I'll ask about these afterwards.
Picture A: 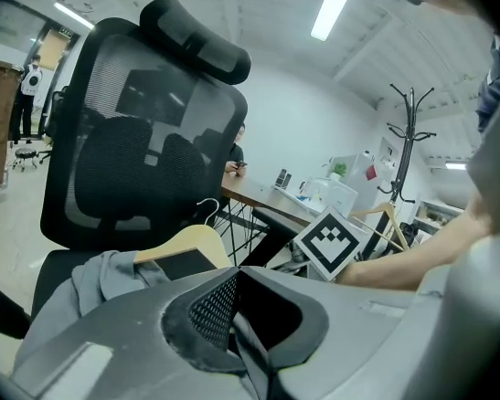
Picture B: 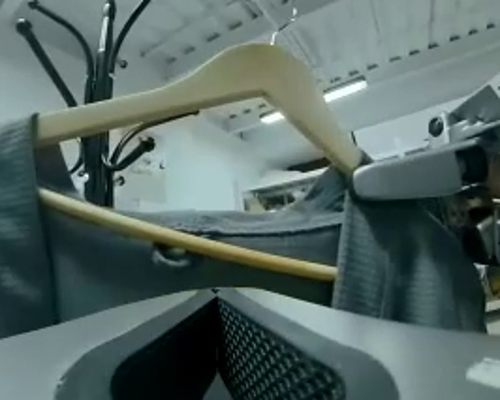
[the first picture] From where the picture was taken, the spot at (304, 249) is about 0.5 ft away.
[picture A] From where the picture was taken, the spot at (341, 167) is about 3.6 ft away.
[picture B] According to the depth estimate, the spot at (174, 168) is 7.6 ft from the camera.
